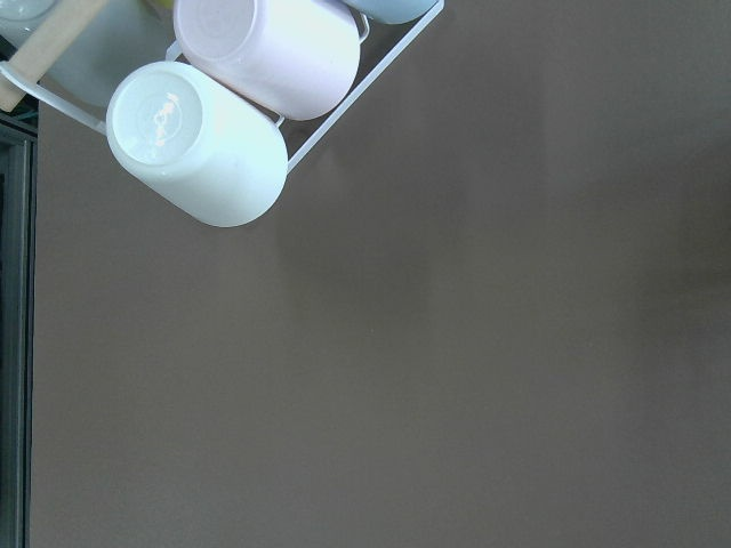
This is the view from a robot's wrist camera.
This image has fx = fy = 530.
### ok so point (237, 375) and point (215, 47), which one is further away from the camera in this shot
point (237, 375)

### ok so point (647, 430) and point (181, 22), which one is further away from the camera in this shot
point (647, 430)

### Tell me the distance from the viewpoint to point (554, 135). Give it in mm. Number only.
382

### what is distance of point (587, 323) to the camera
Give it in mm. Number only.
377

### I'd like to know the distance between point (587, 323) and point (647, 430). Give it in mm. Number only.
85

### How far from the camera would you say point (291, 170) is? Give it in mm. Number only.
402

